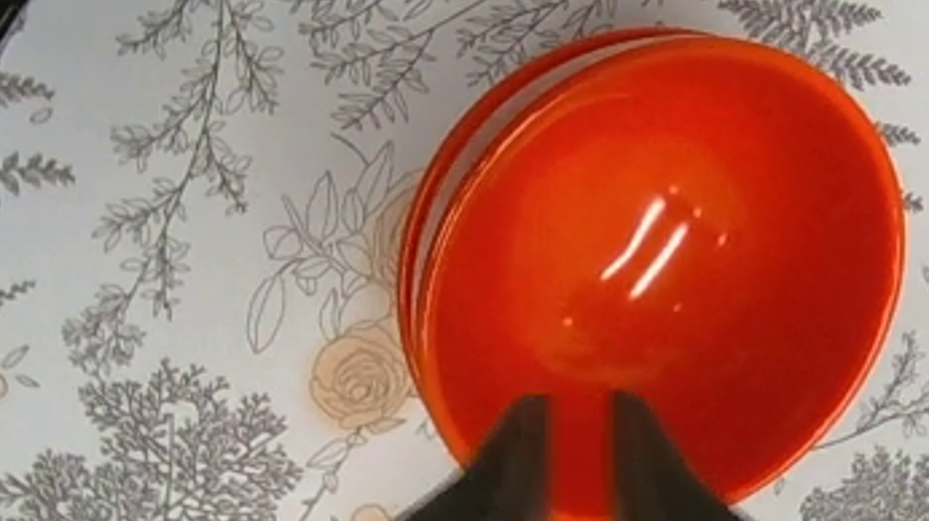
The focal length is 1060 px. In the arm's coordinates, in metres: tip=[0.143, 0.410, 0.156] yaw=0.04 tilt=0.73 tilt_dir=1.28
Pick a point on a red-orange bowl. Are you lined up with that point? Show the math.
Red-orange bowl: at (661, 216)
Spot straight below the gripper: (470, 294)
Gap right in the image ≈ 0.051 m
Gap up in the image ≈ 0.014 m
Image right, in the arm's axes = (cos(yaw), sin(yaw)) = (cos(0.04), sin(0.04)) = (0.999, 0.040)
Image up, in the arm's axes = (-sin(yaw), cos(yaw)) = (-0.040, 0.999)
Move = gap right * image right + gap up * image up = 0.051 * (0.999, 0.040) + 0.014 * (-0.040, 0.999) = (0.050, 0.016) m
Target = tip + move = (0.143, 0.410) + (0.050, 0.016) = (0.193, 0.426) m
Distance to move = sqrt(0.050^2 + 0.016^2) = 0.052 m
Lined up (within 0.02 m)? 0.052 >= 0.02, so no
